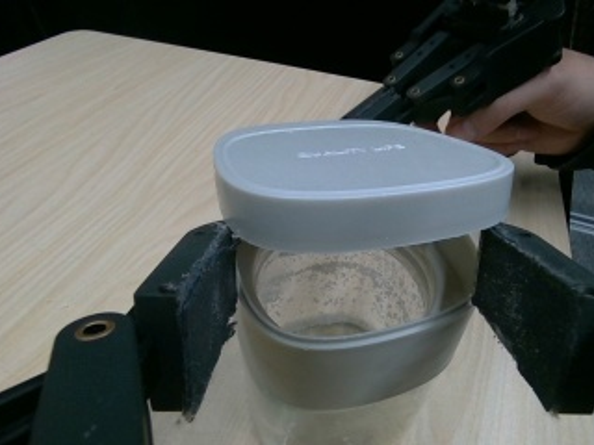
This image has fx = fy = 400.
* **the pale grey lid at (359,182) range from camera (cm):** 7.9
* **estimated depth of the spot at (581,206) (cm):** 124.8
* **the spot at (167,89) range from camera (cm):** 42.3
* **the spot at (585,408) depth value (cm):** 6.9
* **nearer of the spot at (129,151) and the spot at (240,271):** spot at (240,271)
